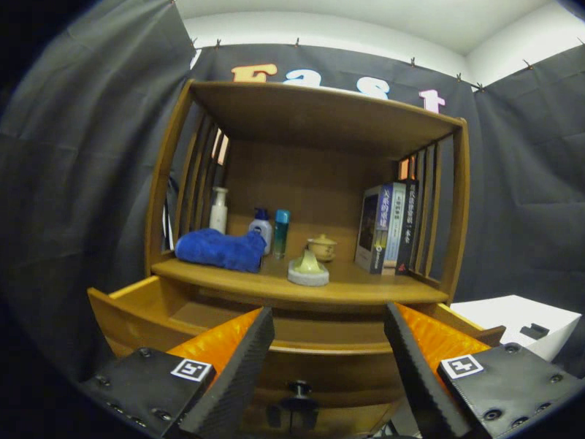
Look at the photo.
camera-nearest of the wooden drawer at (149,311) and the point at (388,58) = the wooden drawer at (149,311)
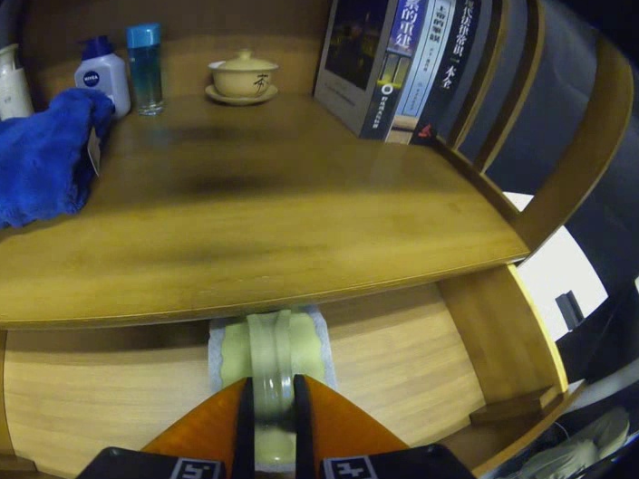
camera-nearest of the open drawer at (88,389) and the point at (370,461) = the point at (370,461)
